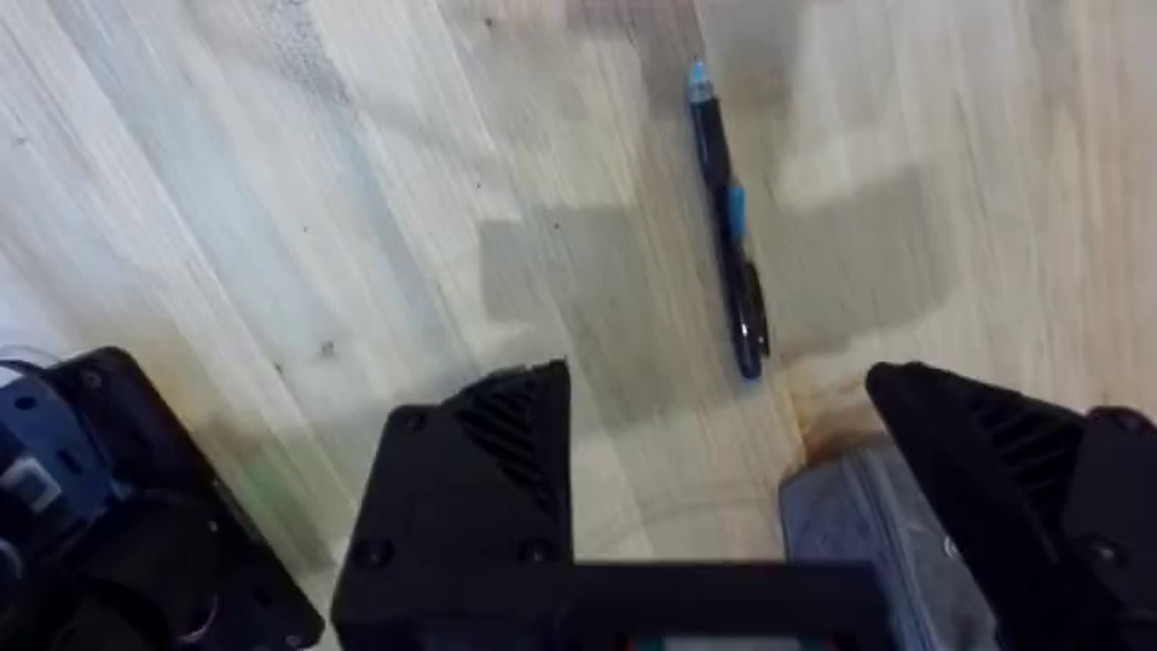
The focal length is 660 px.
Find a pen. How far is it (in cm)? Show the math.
Location: (725, 192)
Edges: (699, 58), (758, 376)
Size in pixels = √((758 − 699)² + (376 − 58)²) = 323 px
True size ≈ 14.1 cm
Depth = focal length × true size / size in pixels = 660 × 14.1 / 323 = 28.8 cm
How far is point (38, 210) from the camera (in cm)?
28.1
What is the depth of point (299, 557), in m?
0.36
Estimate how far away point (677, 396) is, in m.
0.32
